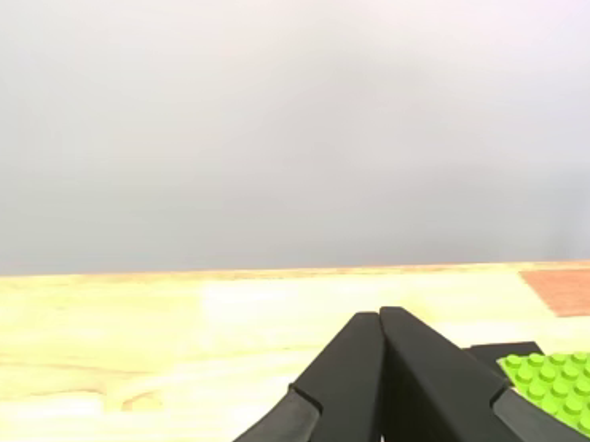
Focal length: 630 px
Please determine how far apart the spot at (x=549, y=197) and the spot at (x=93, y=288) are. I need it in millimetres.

894 millimetres

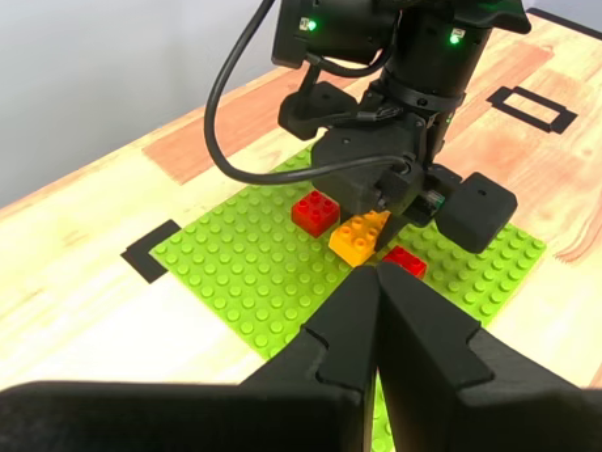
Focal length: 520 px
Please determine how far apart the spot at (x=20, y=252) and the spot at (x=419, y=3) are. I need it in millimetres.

385 millimetres

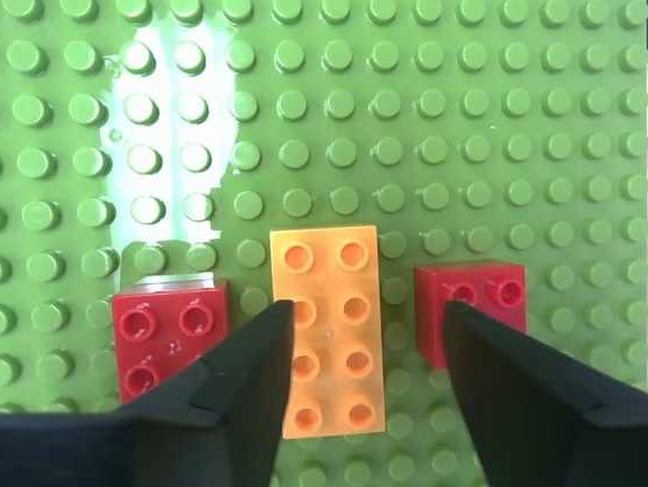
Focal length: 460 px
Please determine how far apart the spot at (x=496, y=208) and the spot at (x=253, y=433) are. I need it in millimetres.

128 millimetres

